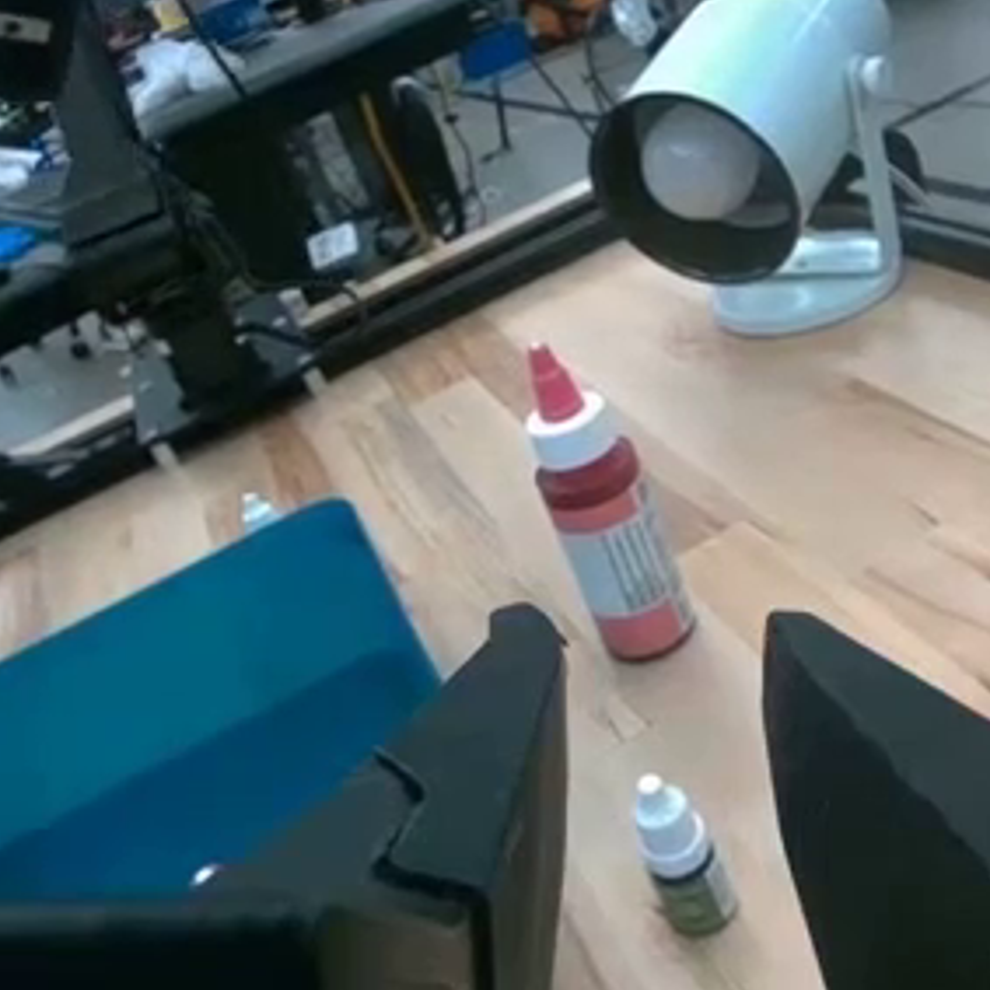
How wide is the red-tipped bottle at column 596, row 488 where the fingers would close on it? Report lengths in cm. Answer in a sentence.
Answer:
The width of the red-tipped bottle at column 596, row 488 is 3.3 cm.
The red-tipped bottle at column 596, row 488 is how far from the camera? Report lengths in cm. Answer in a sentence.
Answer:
Along the camera's viewing axis, the red-tipped bottle at column 596, row 488 is 37.0 cm out.
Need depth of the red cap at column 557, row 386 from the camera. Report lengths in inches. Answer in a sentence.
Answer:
The depth of the red cap at column 557, row 386 is 14.4 in.
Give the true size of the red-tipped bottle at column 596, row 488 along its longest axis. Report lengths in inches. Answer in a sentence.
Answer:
Based on the photo, the length of the red-tipped bottle at column 596, row 488 is estimated at 4.6 in.
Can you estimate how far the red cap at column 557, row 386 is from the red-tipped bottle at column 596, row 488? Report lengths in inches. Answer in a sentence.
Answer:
The estimated distance from the red cap at column 557, row 386 to the red-tipped bottle at column 596, row 488 is 1.4 in.
